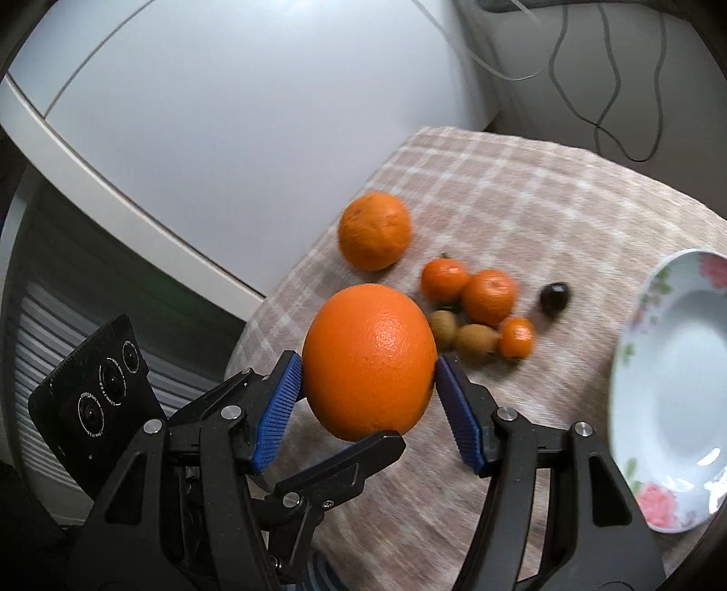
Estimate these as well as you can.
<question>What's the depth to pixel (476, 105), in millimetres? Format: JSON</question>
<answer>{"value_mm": 450}</answer>
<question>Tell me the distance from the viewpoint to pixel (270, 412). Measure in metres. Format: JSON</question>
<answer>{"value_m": 0.079}</answer>
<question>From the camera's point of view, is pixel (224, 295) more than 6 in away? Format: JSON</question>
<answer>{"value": true}</answer>
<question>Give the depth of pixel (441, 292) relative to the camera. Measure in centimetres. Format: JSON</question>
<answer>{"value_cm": 19.0}</answer>
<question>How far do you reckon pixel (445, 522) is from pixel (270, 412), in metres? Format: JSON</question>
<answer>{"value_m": 0.145}</answer>
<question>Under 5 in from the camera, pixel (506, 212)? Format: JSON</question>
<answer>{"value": false}</answer>
